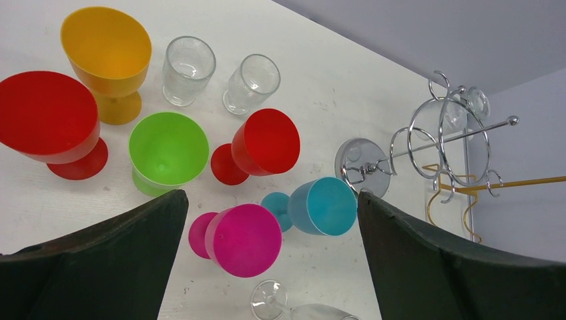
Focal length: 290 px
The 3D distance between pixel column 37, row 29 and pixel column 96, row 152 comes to 20 centimeters.
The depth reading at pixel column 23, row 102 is 26 centimeters.
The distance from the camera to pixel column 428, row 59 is 77 centimeters.
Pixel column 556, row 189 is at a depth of 71 centimeters.
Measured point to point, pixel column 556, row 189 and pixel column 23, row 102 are 104 centimeters apart.
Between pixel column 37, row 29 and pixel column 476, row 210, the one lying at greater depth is pixel column 476, row 210.
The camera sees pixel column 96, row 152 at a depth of 41 centimeters.
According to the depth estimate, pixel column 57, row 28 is 43 centimeters from the camera.
